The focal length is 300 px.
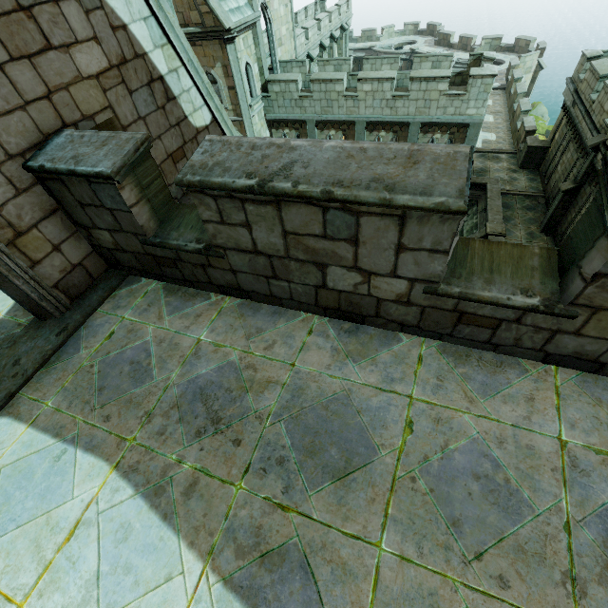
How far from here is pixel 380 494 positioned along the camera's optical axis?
2.42 metres

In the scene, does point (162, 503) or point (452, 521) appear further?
point (162, 503)

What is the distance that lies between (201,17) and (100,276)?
56.7ft

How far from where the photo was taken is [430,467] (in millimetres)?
2500

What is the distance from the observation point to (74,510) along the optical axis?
257cm

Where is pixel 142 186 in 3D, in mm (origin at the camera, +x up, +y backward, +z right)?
(1297, -3361, -1791)

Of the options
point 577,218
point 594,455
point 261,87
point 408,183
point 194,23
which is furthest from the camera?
point 261,87

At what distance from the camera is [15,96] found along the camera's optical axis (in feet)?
10.3

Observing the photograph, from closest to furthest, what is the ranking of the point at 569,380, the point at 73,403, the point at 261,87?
the point at 569,380 < the point at 73,403 < the point at 261,87

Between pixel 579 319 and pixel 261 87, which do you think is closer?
pixel 579 319

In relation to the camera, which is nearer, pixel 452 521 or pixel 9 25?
pixel 452 521

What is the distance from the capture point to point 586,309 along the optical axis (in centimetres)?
235

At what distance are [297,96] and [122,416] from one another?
2086cm

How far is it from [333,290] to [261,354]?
107cm

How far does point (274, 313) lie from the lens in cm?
372

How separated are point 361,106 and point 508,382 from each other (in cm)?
1947

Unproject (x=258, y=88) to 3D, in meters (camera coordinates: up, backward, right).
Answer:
(13.40, -18.94, -2.81)

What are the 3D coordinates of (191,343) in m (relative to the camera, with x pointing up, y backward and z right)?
(-0.46, -3.55, -1.32)

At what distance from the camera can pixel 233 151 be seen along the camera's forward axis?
2.77 metres

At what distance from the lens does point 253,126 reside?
18.7 metres

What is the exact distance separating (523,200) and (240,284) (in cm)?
2127

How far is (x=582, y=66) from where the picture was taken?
53.9 feet

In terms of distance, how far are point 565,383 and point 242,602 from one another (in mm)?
3226
